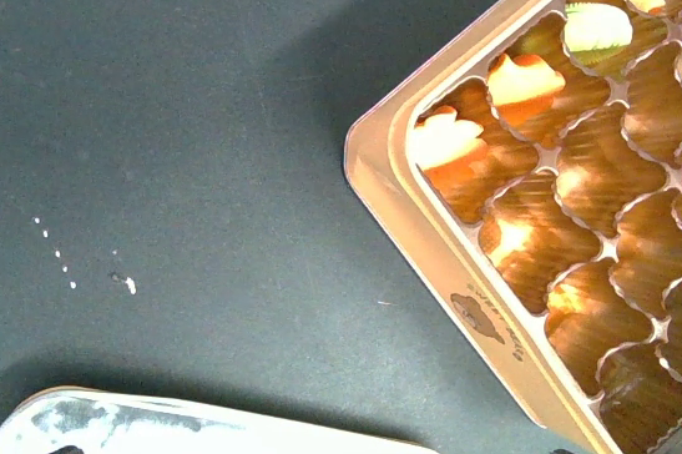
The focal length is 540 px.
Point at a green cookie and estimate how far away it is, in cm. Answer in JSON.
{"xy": [596, 28], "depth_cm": 21.9}
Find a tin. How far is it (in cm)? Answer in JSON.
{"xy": [432, 252], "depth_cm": 21.2}
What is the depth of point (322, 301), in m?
0.228
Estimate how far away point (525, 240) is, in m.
0.221
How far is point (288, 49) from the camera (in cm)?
22.6
